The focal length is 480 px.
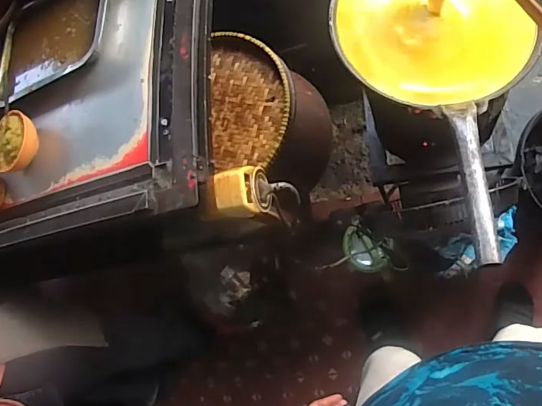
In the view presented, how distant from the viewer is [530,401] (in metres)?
0.270

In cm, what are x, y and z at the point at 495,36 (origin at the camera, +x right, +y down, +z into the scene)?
(32.4, -26.2, 63.8)

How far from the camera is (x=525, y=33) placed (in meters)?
0.613

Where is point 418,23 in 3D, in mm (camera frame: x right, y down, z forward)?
(206, -274, 658)

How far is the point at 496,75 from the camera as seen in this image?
0.616 meters

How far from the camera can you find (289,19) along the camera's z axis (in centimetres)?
120.3

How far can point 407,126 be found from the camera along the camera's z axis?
38.70 inches

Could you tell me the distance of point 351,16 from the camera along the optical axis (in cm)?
70.8

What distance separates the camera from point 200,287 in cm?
123.8

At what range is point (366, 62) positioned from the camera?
0.673 meters

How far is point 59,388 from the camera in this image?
78.1 centimetres
